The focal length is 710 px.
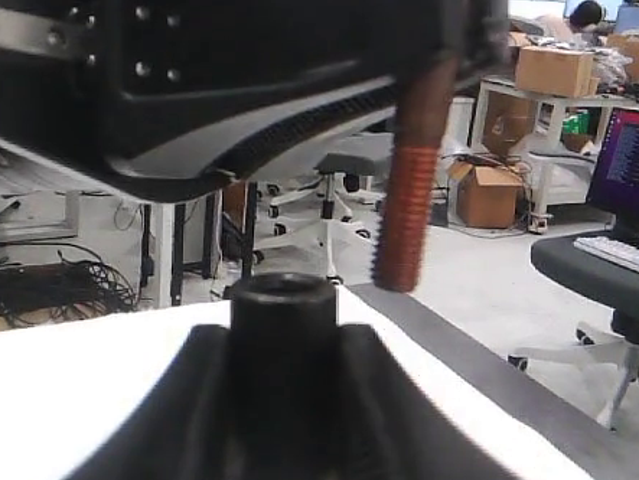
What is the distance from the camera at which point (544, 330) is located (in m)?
2.53

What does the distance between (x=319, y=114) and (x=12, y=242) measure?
2.96 metres

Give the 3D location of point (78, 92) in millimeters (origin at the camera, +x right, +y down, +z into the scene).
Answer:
(-53, -32, 152)

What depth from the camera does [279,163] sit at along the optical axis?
0.535 feet

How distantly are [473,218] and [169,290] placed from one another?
187.9 cm

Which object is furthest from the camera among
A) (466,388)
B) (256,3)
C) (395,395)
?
(466,388)

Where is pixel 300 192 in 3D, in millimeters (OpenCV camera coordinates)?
(-87, -222, 3302)

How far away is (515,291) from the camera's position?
2829mm

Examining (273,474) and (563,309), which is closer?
(273,474)

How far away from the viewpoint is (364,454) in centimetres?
9.6

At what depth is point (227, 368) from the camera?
106 mm

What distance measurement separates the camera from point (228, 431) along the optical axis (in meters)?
0.11

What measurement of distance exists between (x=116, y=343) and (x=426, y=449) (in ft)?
2.23

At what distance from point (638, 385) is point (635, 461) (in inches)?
68.04

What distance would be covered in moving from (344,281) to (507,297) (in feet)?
2.03

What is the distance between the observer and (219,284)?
2602 millimetres

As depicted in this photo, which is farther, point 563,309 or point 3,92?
point 563,309

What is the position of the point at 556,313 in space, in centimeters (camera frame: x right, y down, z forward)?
(85.5, 26.2, 267.3)

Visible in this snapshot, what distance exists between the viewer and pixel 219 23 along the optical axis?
5.51 inches

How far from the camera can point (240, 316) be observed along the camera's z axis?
108 mm

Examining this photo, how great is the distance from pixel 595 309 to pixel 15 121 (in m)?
2.83

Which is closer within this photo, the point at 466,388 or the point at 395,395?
the point at 395,395

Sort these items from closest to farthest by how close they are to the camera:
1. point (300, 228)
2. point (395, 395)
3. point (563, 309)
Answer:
point (395, 395)
point (563, 309)
point (300, 228)
